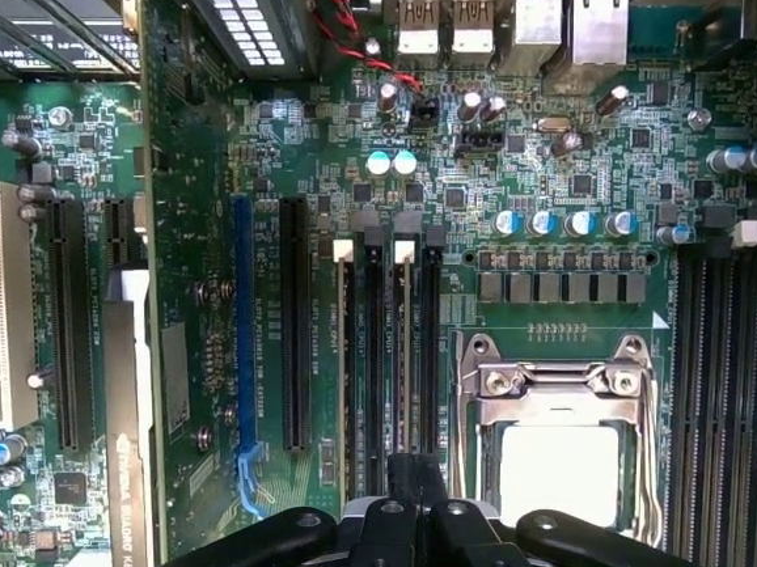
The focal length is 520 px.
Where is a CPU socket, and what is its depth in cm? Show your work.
Position in the image: (558, 438)
Endpoints: (452, 438), (655, 440)
Apparent span = √((655 - 452)² + (440 - 438)²) = 203 px
Physical span ≈ 7.5 cm
Depth = focal length · physical span / apparent span = 520 · 7.5 / 203 = 19.2 cm
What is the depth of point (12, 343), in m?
0.176
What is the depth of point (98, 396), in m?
0.190
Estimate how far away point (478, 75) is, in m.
0.182
